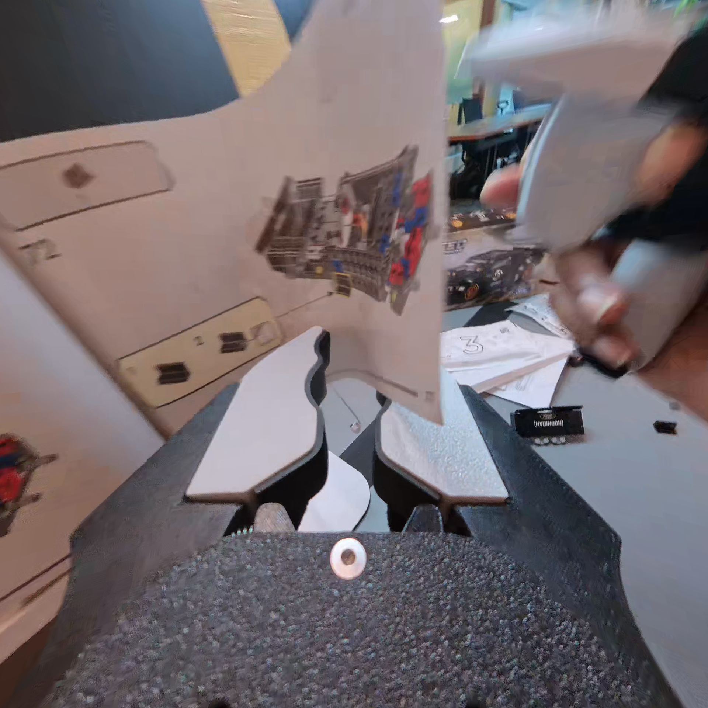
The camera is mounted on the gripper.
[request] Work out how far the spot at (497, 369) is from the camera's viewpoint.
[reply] 363 mm.
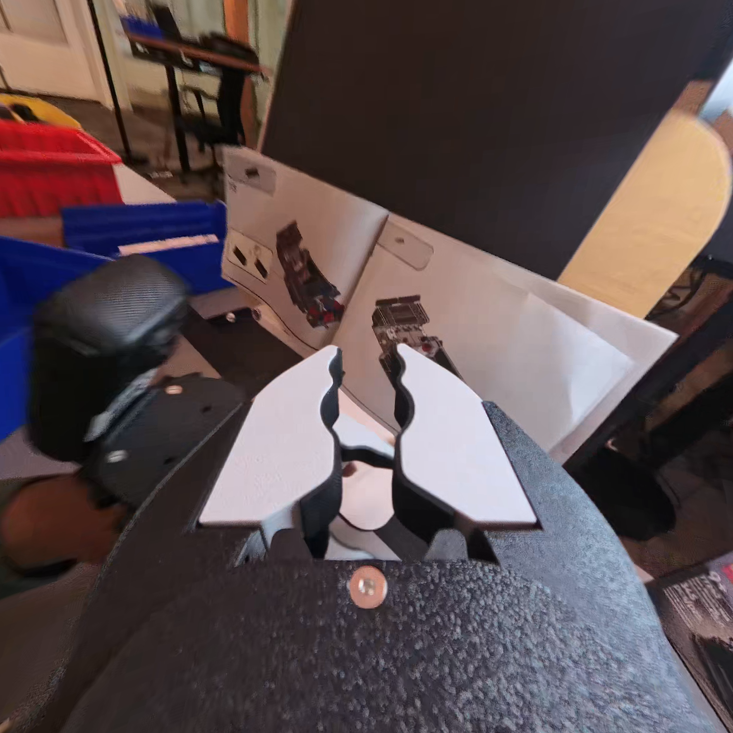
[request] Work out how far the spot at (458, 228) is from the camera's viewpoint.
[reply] 210 mm.
